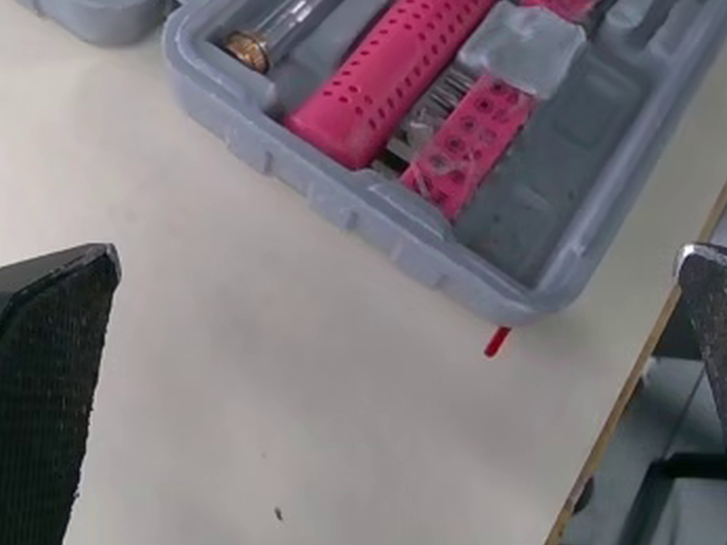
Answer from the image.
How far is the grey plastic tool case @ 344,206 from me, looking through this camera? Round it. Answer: Roughly 19 cm.
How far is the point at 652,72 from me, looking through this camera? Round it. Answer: Roughly 24 cm.
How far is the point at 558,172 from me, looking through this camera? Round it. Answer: Roughly 22 cm.
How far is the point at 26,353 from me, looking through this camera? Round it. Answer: Roughly 7 cm.
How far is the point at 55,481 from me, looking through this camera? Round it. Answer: Roughly 8 cm.
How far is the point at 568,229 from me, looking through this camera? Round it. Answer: Roughly 21 cm.
